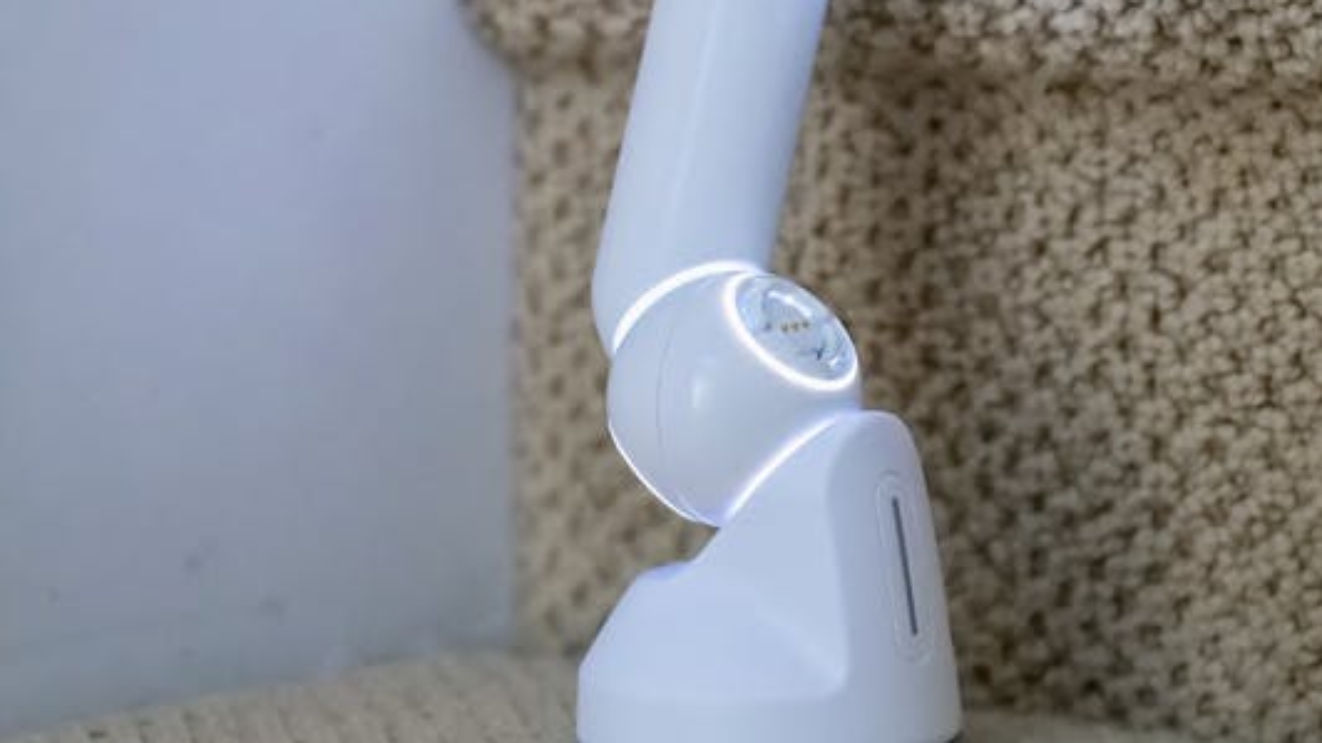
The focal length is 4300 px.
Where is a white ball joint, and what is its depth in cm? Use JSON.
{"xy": [726, 386], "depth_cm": 86.6}
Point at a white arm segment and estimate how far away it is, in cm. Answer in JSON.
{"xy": [711, 103], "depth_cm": 89.9}
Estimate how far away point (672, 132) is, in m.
0.90
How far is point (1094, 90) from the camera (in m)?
0.95
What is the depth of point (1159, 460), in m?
0.94
